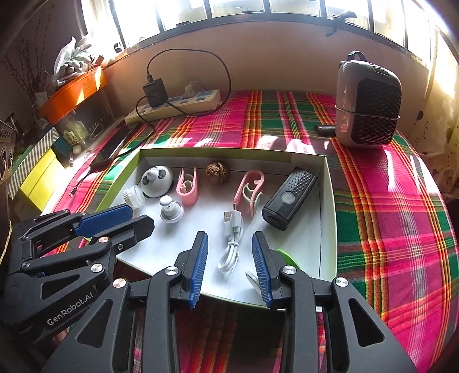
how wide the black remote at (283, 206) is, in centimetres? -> Best guess: 2.5 cm.
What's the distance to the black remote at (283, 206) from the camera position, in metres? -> Approximately 0.147 m.
